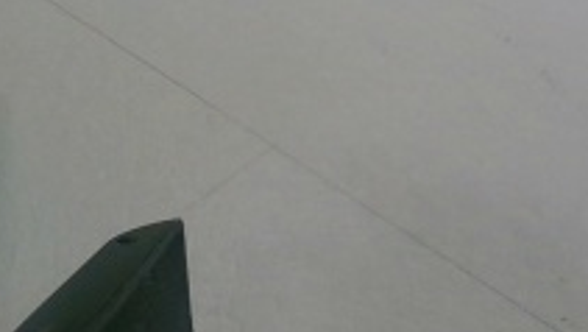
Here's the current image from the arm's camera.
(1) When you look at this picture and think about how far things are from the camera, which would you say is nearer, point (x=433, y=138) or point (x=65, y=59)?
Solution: Point (x=433, y=138), I think.
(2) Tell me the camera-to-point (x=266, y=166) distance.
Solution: It's roughly 0.184m from the lens.
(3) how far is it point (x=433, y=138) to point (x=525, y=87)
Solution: I'd say 0.042m.
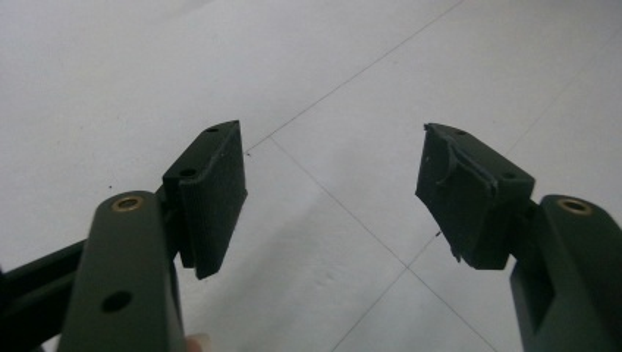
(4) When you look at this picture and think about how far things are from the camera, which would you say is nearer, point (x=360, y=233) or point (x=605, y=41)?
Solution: Point (x=360, y=233), I think.
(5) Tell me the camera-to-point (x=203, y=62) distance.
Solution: It's roughly 0.191m from the lens.
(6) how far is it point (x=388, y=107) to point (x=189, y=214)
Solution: I'd say 0.132m.
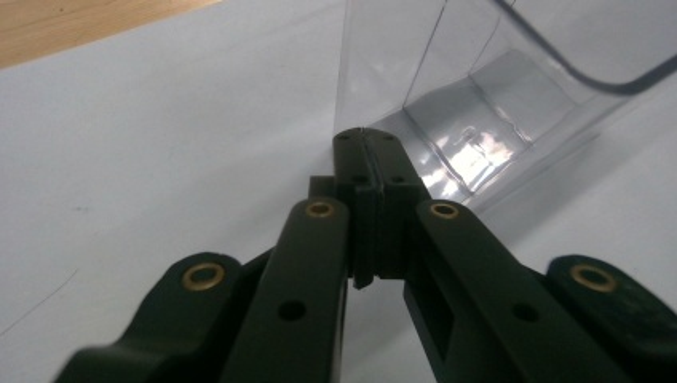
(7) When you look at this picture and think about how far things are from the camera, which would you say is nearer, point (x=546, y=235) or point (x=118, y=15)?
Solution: Point (x=546, y=235), I think.
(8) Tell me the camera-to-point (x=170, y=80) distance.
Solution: It's roughly 0.156m from the lens.
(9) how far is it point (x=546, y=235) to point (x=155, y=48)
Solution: I'd say 0.193m.
